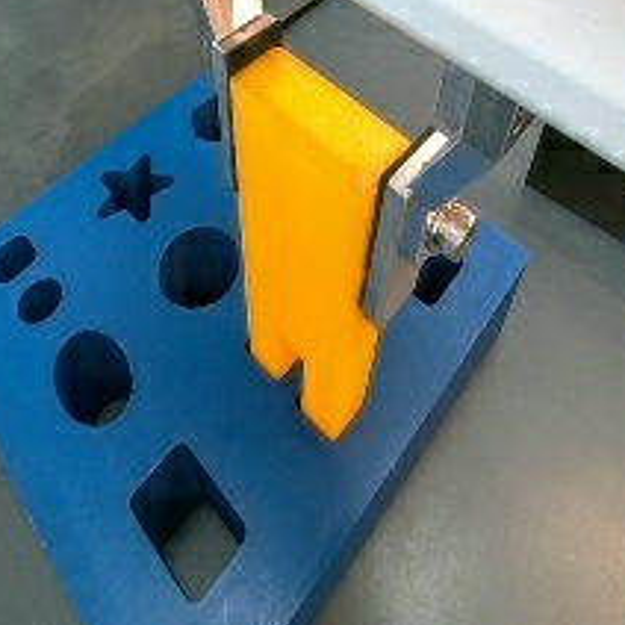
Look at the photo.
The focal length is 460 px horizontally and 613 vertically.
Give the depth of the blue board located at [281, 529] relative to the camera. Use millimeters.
170 millimeters.

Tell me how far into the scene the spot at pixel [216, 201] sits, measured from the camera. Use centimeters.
25.3 centimeters.

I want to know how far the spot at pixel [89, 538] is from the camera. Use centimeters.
16.8 centimeters.

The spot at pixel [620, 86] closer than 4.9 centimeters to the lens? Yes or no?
No.

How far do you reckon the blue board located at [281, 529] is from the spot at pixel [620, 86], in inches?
5.7 inches.

